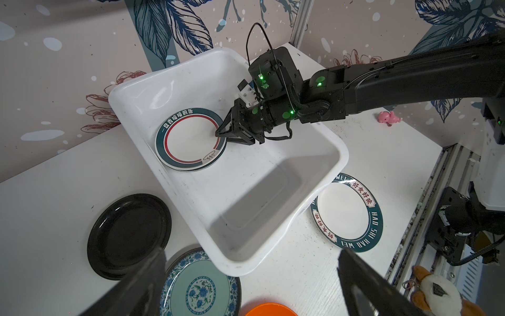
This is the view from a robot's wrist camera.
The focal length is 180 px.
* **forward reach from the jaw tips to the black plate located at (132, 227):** 20.9 centimeters.
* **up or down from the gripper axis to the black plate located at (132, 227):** Down.
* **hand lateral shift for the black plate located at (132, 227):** 24.5 centimeters to the left.
